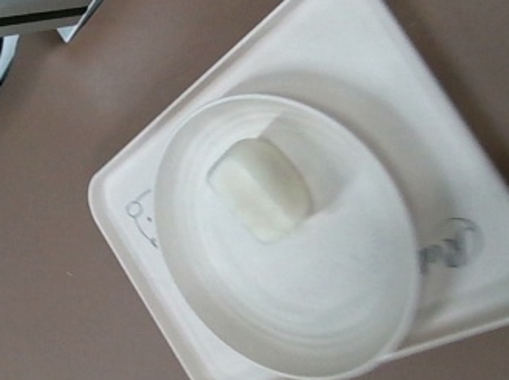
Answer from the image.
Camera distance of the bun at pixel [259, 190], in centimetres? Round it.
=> Roughly 39 centimetres.
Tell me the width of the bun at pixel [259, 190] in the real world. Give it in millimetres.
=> About 66 millimetres, judging by the image.
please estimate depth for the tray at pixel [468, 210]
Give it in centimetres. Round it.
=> Roughly 33 centimetres from the viewpoint.
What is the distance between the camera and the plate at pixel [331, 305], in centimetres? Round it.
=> 40 centimetres from the camera.
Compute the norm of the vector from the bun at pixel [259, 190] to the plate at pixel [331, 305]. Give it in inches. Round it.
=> 4 inches or so.
